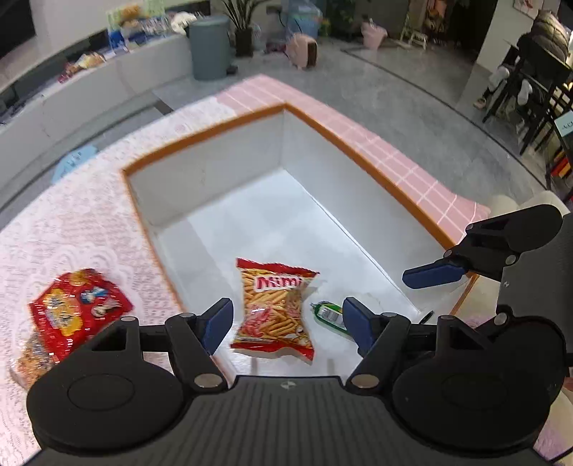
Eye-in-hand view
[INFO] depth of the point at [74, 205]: 33.5 cm
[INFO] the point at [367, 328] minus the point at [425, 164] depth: -98.6 cm
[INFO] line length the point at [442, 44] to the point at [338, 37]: 262.2 cm
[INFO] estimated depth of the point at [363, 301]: 29.1 cm
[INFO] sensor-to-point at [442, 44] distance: 298.6 cm
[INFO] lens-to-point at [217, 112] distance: 47.3 cm
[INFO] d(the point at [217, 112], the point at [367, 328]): 49.8 cm
